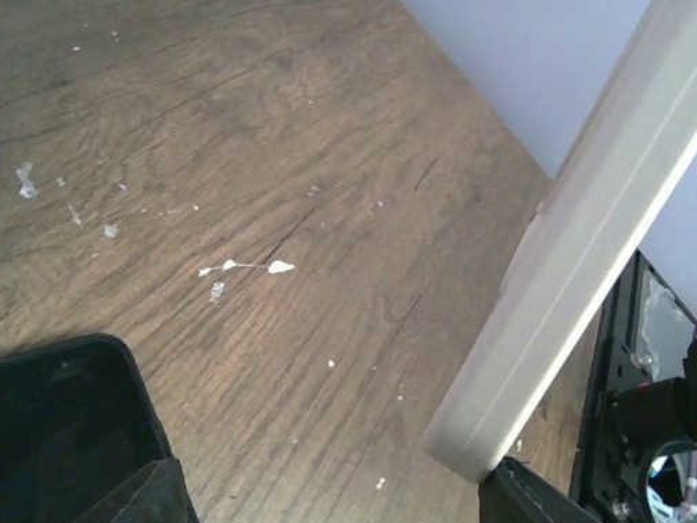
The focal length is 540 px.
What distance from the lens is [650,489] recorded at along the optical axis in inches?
19.71

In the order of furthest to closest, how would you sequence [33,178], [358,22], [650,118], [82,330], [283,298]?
[358,22]
[283,298]
[33,178]
[82,330]
[650,118]

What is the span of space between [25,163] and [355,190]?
0.233m

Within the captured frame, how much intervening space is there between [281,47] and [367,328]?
0.810 ft

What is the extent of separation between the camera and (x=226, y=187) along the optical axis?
35.3 centimetres

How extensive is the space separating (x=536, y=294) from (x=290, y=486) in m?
0.242

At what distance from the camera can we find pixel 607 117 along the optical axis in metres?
0.079

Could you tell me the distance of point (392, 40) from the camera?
0.580 metres

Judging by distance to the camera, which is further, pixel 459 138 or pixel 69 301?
pixel 459 138

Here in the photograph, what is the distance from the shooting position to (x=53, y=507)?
20.6 cm

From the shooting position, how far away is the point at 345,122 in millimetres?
465

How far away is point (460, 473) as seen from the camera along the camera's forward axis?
0.088 m

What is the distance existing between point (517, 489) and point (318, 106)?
1.347ft

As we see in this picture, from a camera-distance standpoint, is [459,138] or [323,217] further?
[459,138]

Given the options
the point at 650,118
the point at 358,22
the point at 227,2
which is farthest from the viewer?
the point at 358,22

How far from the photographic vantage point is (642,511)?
1.499 ft

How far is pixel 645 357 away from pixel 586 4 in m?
0.389

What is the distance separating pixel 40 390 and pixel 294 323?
0.496 ft

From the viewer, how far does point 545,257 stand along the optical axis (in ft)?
0.266

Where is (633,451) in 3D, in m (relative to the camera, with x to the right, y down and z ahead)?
(0.247, 0.165, 0.468)

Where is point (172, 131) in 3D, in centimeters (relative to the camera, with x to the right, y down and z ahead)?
(-11.3, -8.3, 34.8)

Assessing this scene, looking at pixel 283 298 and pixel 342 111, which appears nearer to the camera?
pixel 283 298

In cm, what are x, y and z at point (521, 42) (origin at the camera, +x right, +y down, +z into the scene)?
(20.2, -25.6, 65.7)
